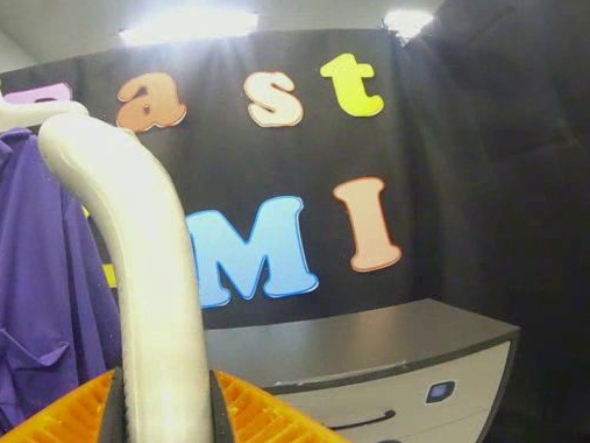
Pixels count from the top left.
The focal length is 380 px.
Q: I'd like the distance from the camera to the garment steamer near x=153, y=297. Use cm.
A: I'd say 12.1 centimetres.
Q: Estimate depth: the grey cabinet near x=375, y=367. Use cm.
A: Approximately 43.8 centimetres.
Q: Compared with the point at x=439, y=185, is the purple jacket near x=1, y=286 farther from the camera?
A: No.
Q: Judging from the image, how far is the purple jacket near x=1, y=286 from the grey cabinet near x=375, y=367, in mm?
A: My estimate is 502 millimetres.
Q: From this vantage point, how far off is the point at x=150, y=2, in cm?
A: About 246.5 centimetres from the camera.
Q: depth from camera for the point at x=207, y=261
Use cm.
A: 101.7 centimetres.
